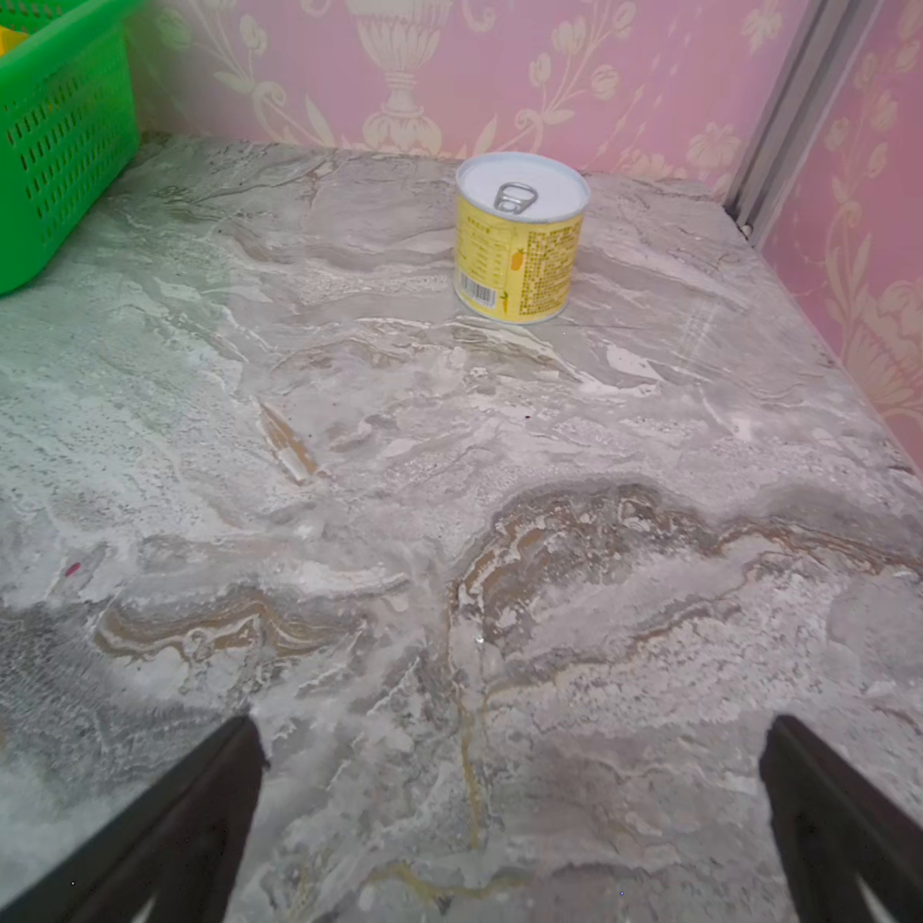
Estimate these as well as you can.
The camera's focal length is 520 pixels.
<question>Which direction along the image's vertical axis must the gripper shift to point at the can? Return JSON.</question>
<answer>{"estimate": "up"}</answer>
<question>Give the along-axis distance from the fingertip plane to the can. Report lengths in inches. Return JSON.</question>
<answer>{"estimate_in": 9.0}</answer>
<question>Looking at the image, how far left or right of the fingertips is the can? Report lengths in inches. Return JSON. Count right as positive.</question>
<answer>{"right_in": 0.3}</answer>
